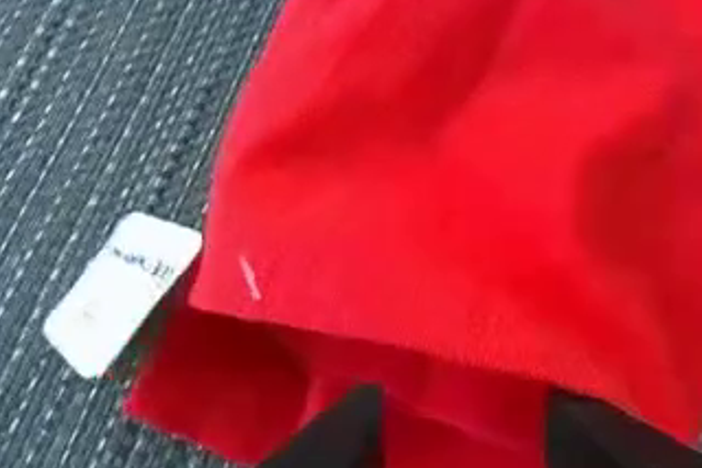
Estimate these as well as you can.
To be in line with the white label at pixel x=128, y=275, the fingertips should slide 7.5 centimetres to the left.
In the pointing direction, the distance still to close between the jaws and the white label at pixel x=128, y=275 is 6.2 centimetres.
